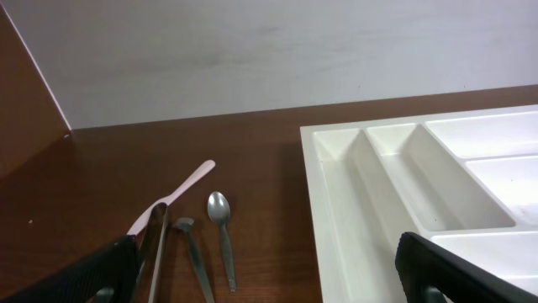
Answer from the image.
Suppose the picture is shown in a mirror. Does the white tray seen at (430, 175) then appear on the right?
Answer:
no
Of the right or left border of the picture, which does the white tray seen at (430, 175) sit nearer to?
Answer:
right
